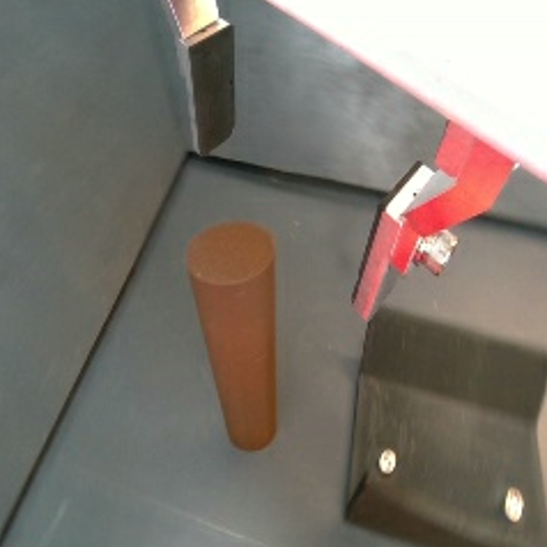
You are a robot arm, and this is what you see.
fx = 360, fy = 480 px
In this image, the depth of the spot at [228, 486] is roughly 0.240 m.
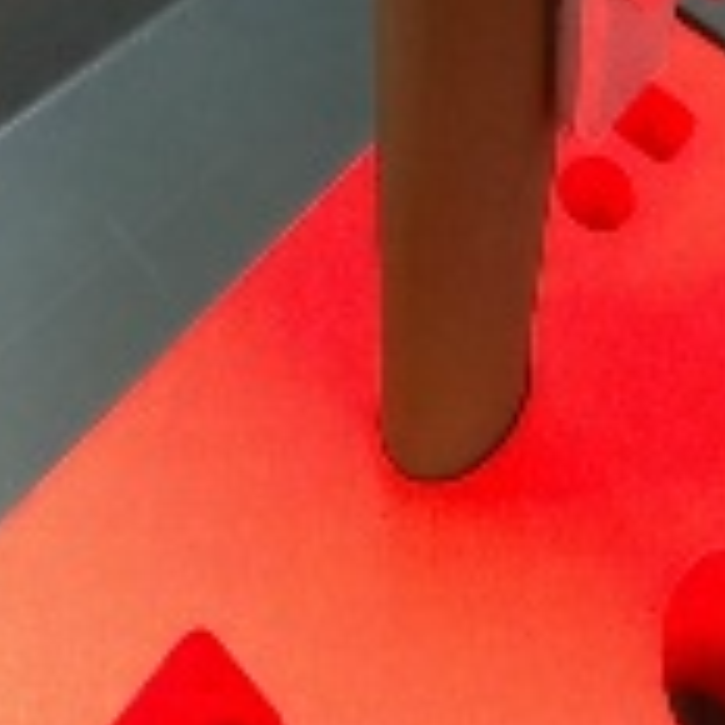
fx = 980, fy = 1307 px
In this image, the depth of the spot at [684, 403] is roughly 0.194 m.
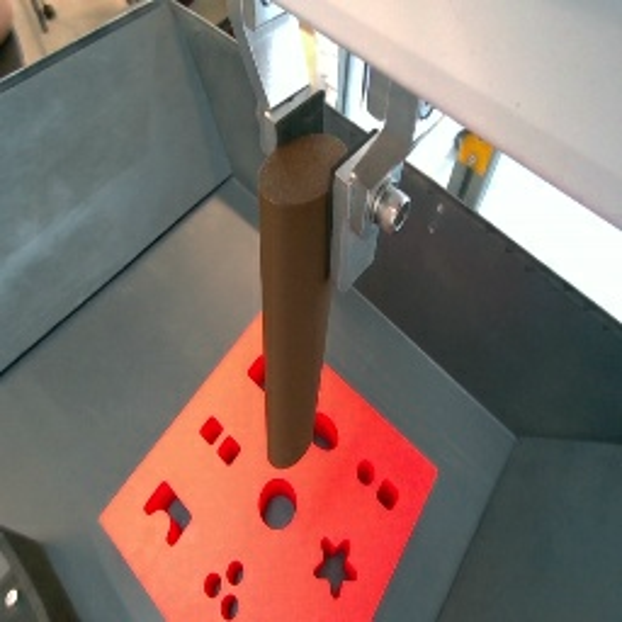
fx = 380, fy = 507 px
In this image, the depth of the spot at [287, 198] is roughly 0.119 m.
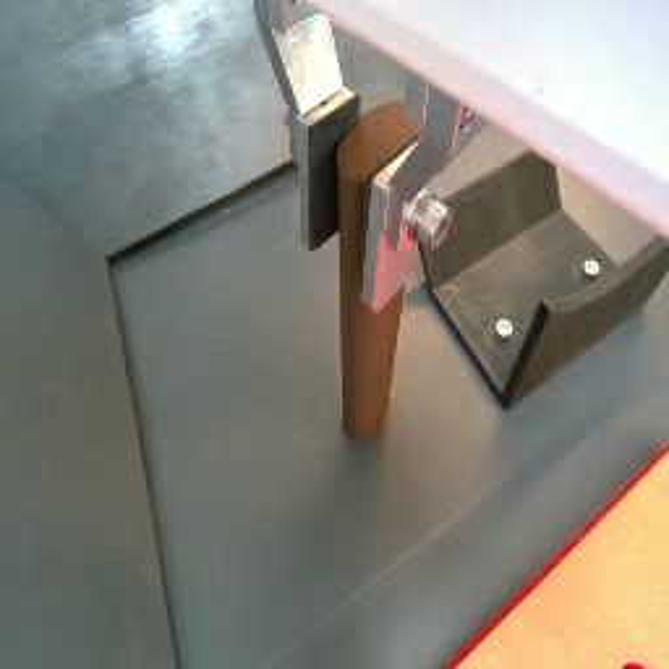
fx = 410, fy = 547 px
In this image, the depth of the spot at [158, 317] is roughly 0.303 m.
